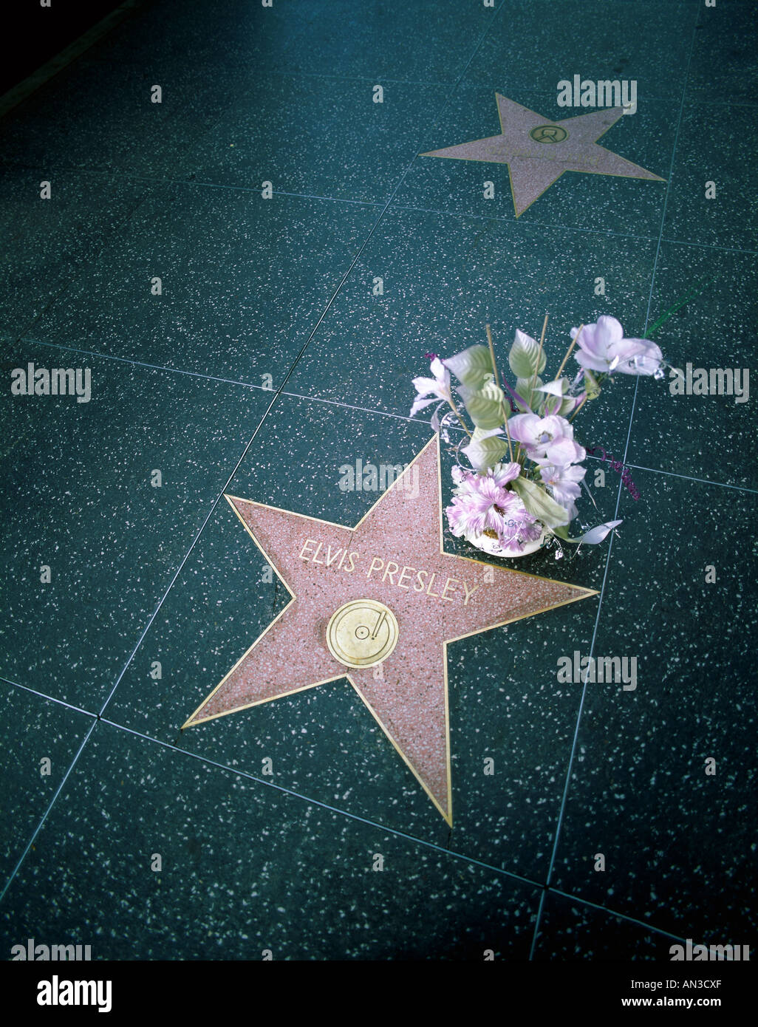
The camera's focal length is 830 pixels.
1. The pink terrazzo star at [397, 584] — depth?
5.5 feet
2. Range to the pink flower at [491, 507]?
4.9 feet
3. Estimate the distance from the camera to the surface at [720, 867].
4.5 feet
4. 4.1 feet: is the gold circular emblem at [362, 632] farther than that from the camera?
yes
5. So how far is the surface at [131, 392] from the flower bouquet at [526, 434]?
3.8 feet
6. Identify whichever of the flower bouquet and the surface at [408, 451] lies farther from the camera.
the surface at [408, 451]
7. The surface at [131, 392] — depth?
6.8 feet
